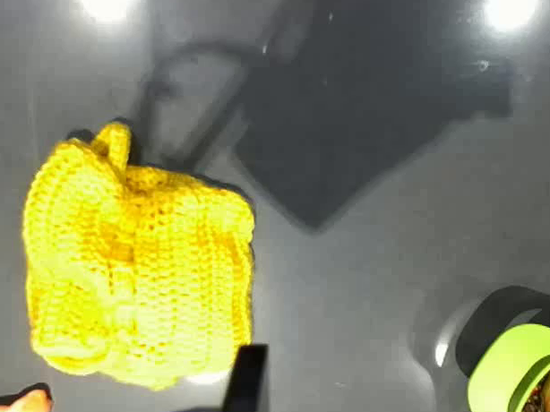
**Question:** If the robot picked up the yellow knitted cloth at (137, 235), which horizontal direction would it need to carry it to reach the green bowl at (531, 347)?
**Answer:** right

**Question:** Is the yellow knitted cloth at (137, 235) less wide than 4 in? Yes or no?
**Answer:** No

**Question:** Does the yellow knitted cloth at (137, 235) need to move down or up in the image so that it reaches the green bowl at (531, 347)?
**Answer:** down

